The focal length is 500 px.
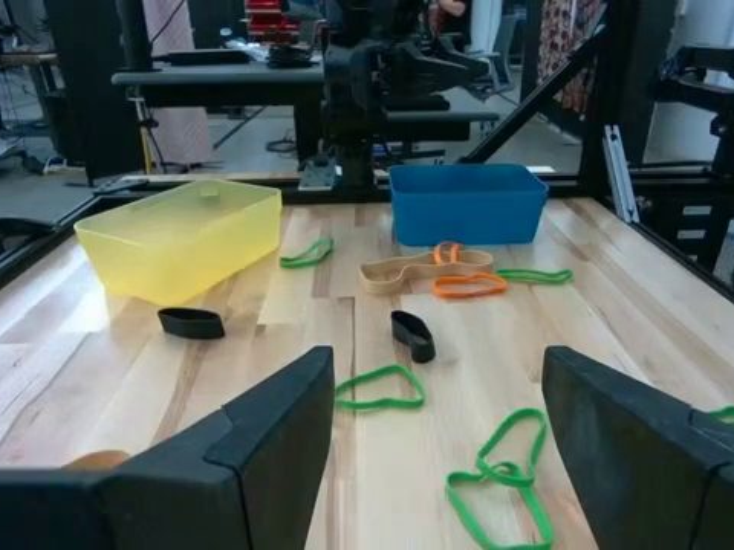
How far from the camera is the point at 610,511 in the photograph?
0.253 ft

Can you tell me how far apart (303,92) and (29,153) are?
14.617 ft

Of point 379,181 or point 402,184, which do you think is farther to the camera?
point 379,181

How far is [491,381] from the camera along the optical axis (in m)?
0.37

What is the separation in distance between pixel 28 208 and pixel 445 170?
11.927ft

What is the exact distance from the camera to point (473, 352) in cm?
40.1

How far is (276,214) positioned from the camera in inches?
22.72

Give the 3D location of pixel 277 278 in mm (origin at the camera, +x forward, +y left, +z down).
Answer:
(528, 93, 4)

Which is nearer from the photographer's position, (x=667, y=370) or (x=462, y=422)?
(x=462, y=422)

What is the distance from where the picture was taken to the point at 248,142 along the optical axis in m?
4.81

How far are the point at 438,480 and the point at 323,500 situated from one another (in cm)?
6.8

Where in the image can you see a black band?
(415,335)

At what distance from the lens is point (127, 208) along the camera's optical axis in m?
0.56

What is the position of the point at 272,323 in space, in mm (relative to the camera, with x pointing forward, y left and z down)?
(451, 84, 43)

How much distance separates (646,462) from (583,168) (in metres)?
0.76

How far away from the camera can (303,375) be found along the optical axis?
0.09 m

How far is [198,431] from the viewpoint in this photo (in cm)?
6.9

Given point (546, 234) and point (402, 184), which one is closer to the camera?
point (546, 234)
